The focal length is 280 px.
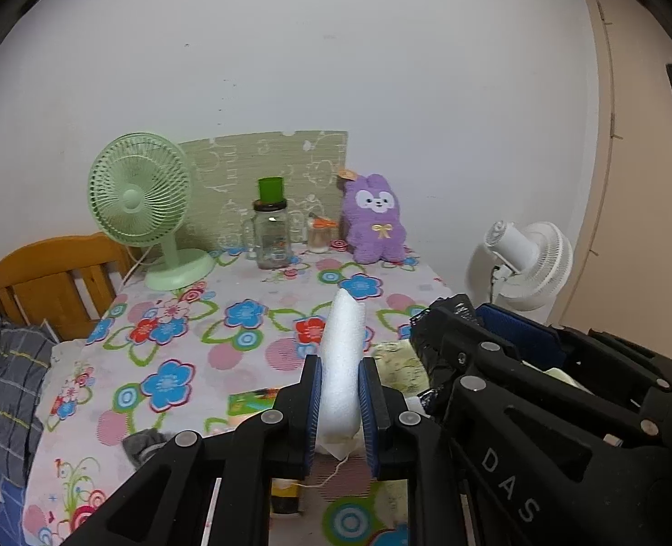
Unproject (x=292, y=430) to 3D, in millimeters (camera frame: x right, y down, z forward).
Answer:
(-12, 44, 70)

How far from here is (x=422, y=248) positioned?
0.80 metres

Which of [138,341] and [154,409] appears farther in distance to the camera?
[138,341]

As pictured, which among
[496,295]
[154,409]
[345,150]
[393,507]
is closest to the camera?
[393,507]

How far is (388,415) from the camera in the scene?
0.08 m

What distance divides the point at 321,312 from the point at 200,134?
49.0 centimetres

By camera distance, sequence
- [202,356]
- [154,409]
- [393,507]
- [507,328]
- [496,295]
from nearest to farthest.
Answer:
[507,328], [393,507], [154,409], [202,356], [496,295]

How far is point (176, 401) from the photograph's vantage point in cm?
28.0

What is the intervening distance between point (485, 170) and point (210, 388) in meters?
0.86

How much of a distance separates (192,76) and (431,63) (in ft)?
1.90

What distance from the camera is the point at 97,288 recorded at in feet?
1.95

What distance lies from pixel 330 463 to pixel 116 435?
26.2 cm

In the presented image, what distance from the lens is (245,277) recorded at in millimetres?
551

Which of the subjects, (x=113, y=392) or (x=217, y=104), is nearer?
(x=113, y=392)

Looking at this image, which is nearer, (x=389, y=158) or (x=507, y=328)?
(x=507, y=328)

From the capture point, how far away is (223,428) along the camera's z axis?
0.844 ft

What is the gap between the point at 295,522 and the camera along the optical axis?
0.17 meters

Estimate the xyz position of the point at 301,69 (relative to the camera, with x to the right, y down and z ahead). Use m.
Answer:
(-0.077, -0.466, 0.514)

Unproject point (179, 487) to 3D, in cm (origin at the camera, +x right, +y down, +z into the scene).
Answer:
(-3.6, 4.8, 4.2)

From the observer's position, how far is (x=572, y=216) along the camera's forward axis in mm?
865

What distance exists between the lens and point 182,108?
49.3 cm

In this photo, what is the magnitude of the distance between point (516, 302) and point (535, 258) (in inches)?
5.46

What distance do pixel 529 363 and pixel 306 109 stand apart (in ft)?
2.11
